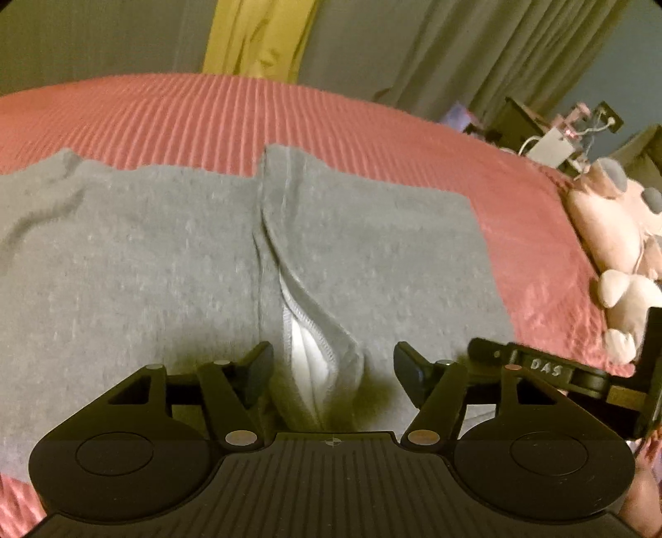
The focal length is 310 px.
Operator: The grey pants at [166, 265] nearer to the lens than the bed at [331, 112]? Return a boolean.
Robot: true
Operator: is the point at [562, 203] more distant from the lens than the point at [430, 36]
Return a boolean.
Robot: false
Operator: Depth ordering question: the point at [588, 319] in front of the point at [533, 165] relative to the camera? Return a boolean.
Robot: true
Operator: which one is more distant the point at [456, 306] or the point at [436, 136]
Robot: The point at [436, 136] is the farther one.
